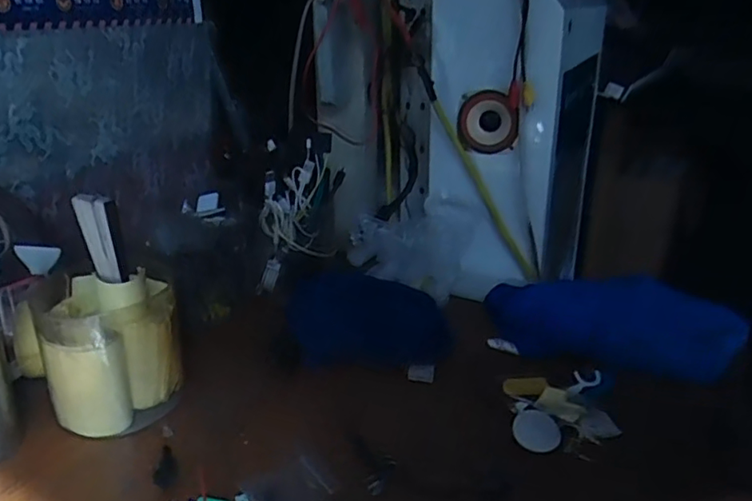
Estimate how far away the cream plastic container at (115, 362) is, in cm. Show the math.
Opposite edges: (93, 272), (93, 438)
True size ~ 15.5 cm
Size in the image = 438 - 272 = 166 px
Focal length ~ 590 px
Distance = focal length * true size / size in the image = 590 * 15.5 / 166 = 55.1 cm
